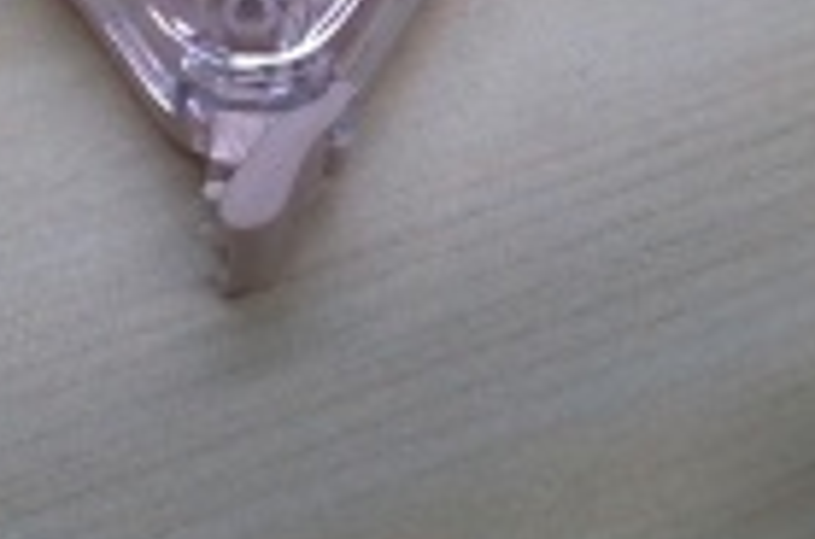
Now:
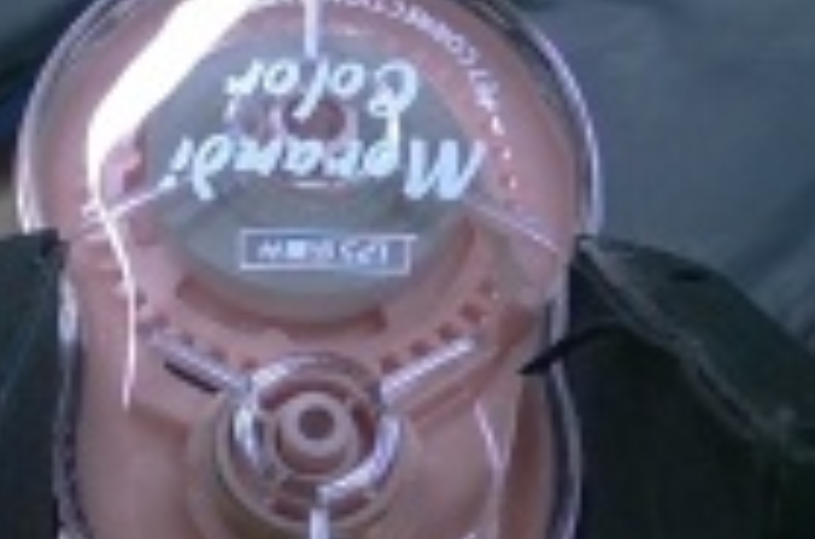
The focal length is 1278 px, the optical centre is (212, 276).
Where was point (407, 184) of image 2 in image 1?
moved
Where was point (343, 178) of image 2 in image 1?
moved
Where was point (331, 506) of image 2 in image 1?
moved
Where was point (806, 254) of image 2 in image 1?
out of view
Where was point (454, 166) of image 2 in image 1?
moved
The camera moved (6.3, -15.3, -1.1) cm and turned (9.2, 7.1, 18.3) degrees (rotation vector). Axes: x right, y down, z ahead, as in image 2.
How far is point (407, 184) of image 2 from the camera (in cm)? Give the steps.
In image 1: it moved, so can't triangulate
Depth by eye ≈ 10.2 cm
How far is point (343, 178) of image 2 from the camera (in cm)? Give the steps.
In image 1: it moved, so can't triangulate
Depth by eye ≈ 10.2 cm
